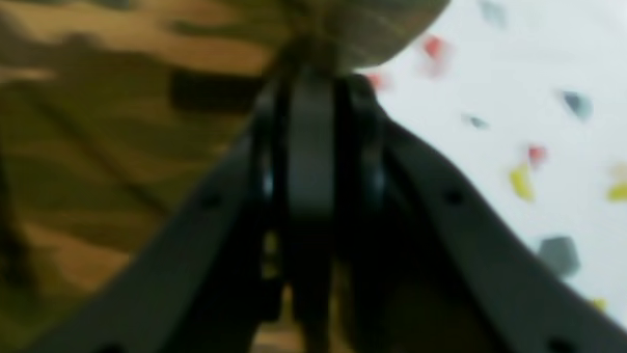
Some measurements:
Measured from the camera, the closer of point (224, 236) and point (543, 88) is point (224, 236).
Point (547, 144) has a depth from the camera of 6.4 inches.
The image puts point (481, 39) at a depth of 6.1 inches.
The distance from the camera to point (485, 342) is 2.5 inches.
Measured from the camera, point (506, 347) is 2.3 inches away.
Point (543, 88) lies at a distance from point (506, 347) of about 4.6 inches.
